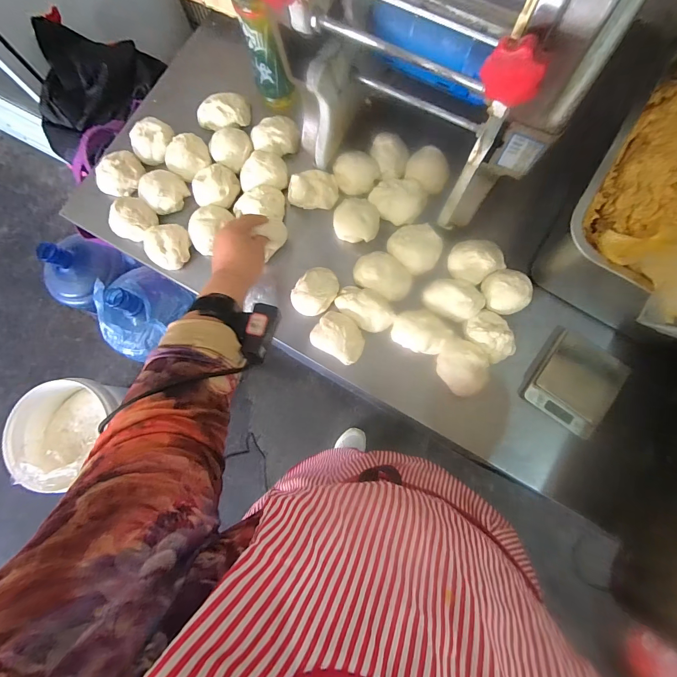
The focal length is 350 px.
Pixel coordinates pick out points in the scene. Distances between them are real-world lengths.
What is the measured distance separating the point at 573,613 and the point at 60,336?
6.906 feet

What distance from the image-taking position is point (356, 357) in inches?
20.39

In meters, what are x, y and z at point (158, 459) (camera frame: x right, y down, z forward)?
(-0.130, 0.088, 0.254)

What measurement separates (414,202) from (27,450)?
1.23 meters

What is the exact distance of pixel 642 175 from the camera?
407mm

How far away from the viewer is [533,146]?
33.9cm

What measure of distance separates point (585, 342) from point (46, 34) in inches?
53.18

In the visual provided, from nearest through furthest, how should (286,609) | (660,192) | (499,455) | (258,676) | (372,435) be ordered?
1. (258,676)
2. (286,609)
3. (660,192)
4. (499,455)
5. (372,435)

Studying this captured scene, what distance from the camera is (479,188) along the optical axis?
46.6 centimetres

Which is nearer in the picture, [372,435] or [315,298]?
[315,298]

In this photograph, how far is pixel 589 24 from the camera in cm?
23.5

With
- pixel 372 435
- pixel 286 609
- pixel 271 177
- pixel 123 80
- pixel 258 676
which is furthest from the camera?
pixel 372 435

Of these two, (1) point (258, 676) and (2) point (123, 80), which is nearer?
(1) point (258, 676)

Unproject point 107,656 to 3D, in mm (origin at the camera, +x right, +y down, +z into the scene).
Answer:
(-88, 121, 134)

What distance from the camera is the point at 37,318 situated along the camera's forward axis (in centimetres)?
139.1

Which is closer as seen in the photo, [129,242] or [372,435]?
[129,242]

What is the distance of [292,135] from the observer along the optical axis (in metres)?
0.58

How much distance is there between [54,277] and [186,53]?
0.77 m

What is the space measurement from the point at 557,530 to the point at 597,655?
1.238 feet

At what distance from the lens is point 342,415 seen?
4.229 feet

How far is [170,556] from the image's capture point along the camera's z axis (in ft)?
0.59

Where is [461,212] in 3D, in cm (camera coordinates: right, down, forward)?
(17.6, -18.1, 50.6)

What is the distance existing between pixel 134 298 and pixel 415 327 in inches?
31.15
